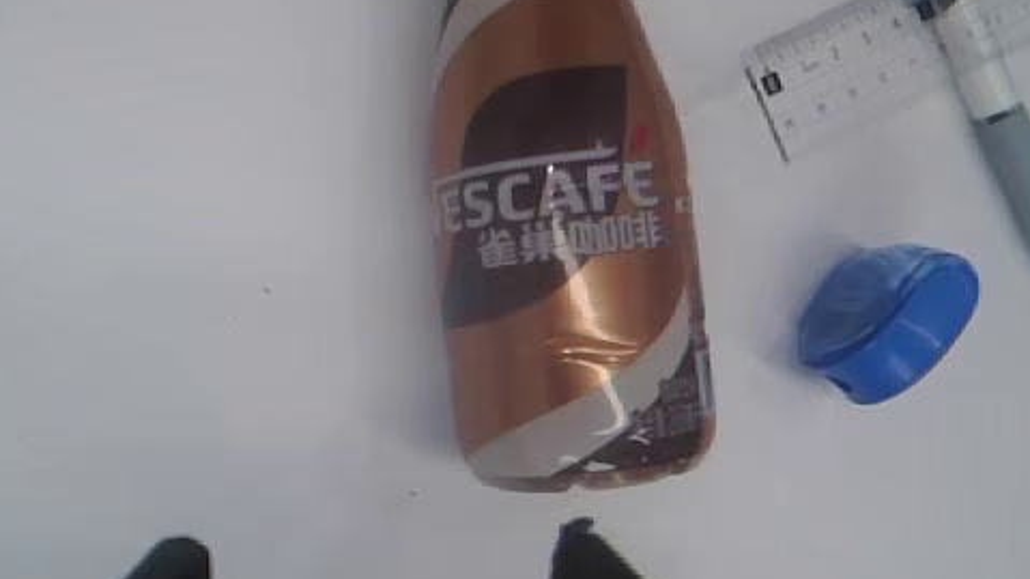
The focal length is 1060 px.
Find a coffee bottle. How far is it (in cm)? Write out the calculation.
Pixel: (558, 229)
Opposite edges: (431, 181), (685, 151)
Span in pixels = √((685 - 431)² + (181 - 151)²) = 256 px
True span ≈ 5.4 cm
Distance from the camera = focal length × true span / span in pixels = 1060 × 5.4 / 256 = 22.4 cm
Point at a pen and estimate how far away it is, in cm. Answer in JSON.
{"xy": [960, 3], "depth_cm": 27.2}
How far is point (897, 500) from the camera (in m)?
0.286
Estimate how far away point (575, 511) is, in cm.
27.4
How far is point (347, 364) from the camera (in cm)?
26.4
